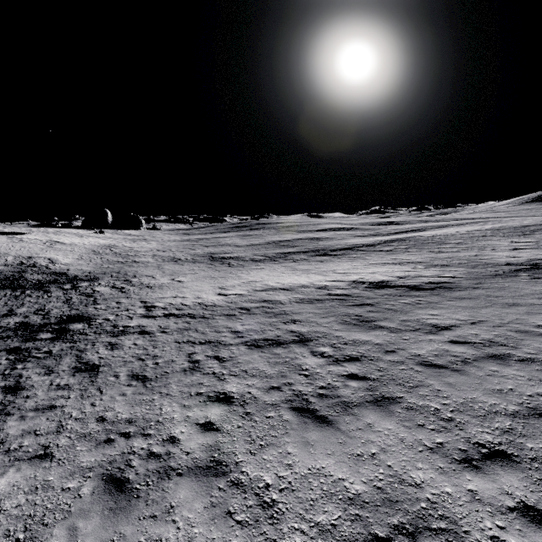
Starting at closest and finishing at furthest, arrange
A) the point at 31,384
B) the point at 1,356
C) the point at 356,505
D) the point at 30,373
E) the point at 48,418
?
the point at 356,505
the point at 48,418
the point at 31,384
the point at 30,373
the point at 1,356

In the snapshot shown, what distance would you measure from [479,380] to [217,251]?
37.9 meters

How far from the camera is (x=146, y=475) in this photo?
5.24 metres

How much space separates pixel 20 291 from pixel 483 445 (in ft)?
106

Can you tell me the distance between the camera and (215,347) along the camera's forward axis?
10.6 m

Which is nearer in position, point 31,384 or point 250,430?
point 250,430

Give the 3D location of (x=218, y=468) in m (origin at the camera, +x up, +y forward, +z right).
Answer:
(-3.81, 5.22, -1.02)

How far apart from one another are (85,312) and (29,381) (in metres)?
9.03

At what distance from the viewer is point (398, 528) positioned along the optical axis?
3.93 meters

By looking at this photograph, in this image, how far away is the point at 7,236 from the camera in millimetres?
48906

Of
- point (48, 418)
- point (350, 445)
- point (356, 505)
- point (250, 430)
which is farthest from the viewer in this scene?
point (48, 418)

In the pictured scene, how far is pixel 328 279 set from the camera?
69.2ft

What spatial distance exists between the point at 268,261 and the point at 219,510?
2895 centimetres

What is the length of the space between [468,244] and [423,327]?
2050 cm

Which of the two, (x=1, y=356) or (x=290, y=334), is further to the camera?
(x=1, y=356)

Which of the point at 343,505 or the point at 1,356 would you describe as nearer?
the point at 343,505

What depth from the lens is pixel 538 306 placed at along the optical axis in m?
10.9

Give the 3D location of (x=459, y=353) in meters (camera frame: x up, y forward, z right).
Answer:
(-2.55, 8.38, 5.82)

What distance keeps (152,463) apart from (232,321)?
8.04 meters

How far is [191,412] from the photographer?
22.8 feet

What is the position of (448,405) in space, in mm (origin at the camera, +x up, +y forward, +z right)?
(-3088, 6234, 4082)

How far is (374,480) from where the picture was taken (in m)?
4.67

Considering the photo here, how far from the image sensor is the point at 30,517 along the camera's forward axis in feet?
15.3
